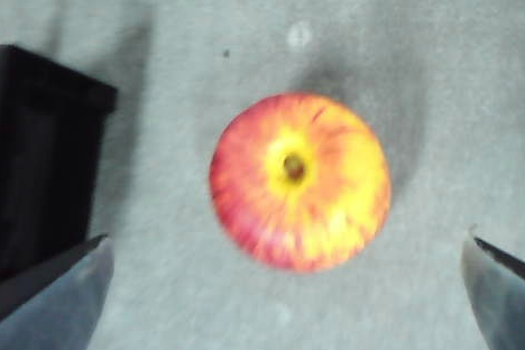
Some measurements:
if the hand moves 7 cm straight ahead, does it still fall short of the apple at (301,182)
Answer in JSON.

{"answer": false}

